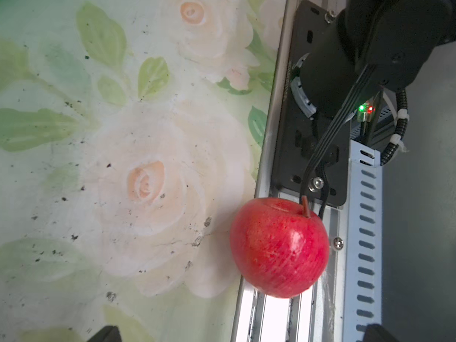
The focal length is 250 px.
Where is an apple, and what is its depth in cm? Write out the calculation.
Location: (278, 233)
Edge pixels: (231, 248), (329, 246)
Size in pixels = sqrt((329 - 231)^2 + (248 - 246)^2) = 98 px
Physical size ≈ 6.3 cm
Distance = focal length * physical size / size in pixels = 250 * 6.3 / 98 = 16.1 cm
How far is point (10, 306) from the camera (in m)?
0.138
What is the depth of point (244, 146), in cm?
21.0
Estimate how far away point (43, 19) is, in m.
0.178
